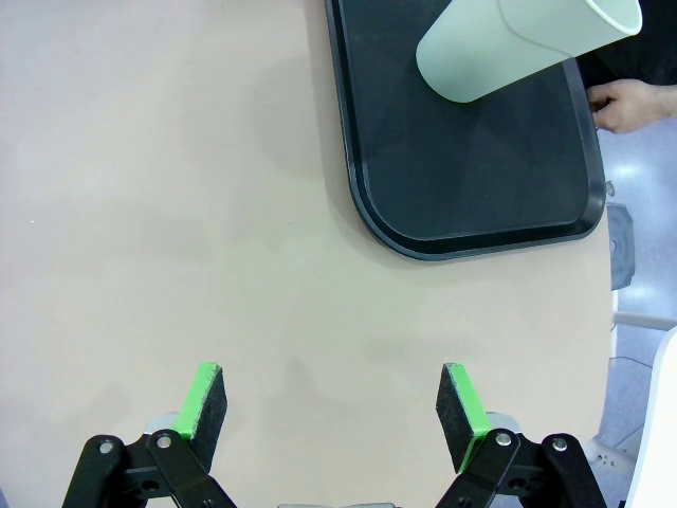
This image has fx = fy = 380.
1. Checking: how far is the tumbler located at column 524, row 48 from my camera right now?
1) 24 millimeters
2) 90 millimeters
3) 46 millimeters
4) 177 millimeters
4
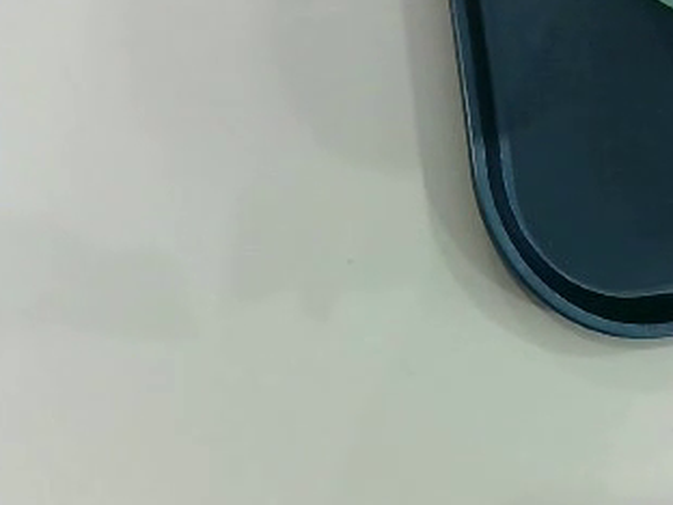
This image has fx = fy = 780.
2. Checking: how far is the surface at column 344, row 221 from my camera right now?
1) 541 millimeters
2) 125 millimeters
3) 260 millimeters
3
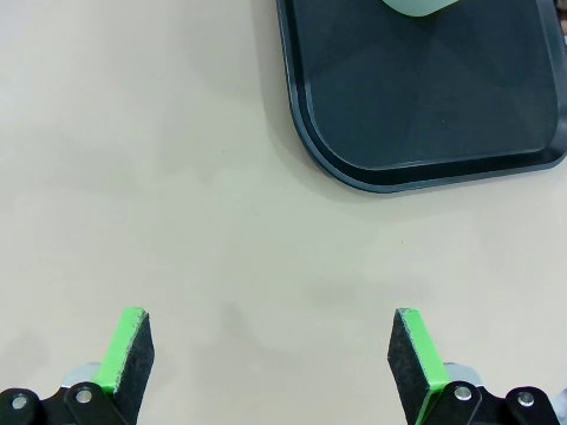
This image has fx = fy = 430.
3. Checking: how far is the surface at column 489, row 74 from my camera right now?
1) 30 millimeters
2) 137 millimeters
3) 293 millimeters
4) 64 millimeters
3
